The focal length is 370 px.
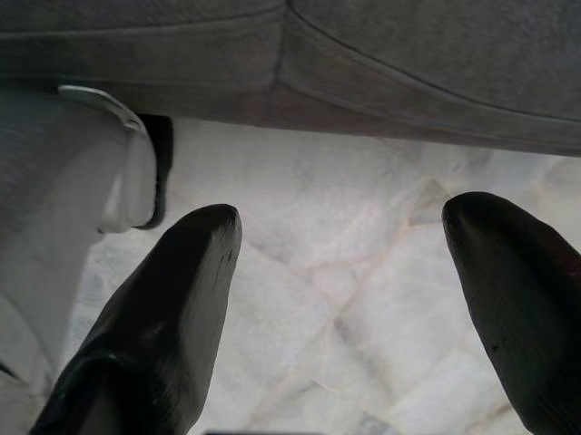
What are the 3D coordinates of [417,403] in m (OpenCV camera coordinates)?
(0.275, 0.423, 0.776)

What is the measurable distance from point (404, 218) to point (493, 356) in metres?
0.626

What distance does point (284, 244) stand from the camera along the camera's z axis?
25.39 inches

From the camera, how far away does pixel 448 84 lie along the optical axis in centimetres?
25.2

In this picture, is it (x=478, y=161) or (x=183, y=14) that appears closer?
(x=183, y=14)

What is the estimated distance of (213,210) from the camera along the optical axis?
0.089 m

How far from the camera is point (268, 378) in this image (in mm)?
699

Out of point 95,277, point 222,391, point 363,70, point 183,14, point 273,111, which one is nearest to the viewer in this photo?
point 183,14

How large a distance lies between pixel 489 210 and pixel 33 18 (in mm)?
249

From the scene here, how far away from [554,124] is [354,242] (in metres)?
0.399

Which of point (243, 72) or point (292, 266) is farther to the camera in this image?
point (292, 266)

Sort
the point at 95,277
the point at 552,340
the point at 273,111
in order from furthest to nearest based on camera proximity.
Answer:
the point at 95,277 > the point at 273,111 > the point at 552,340

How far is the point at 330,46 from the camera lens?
223mm

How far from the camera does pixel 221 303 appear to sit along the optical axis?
0.086 metres

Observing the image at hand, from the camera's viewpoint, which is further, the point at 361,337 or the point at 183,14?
the point at 361,337

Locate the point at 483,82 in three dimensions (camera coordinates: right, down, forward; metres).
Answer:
(0.134, -0.087, 0.250)

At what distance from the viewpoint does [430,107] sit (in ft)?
0.950

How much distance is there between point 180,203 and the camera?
589 millimetres

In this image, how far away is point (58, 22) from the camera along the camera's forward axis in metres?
0.206

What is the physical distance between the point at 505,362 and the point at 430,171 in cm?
63.9

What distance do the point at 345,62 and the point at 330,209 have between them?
1.391 ft

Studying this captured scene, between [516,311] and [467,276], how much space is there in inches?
0.82

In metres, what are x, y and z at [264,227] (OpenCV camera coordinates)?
(-0.044, 0.031, 0.629)
